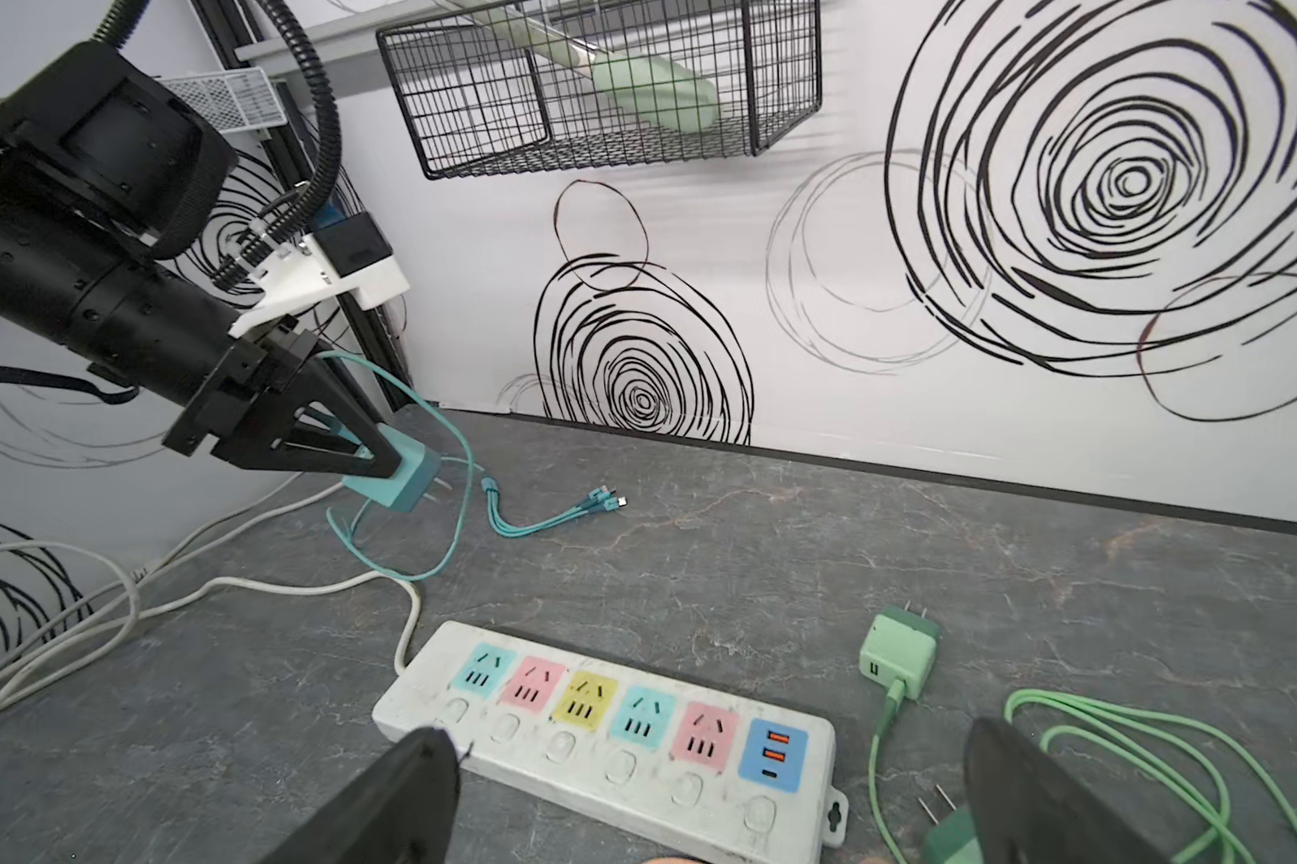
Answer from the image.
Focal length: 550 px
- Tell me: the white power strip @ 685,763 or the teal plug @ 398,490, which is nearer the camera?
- the white power strip
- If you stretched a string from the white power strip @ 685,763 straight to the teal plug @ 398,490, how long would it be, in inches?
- approximately 10 inches
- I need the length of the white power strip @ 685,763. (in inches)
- approximately 12 inches
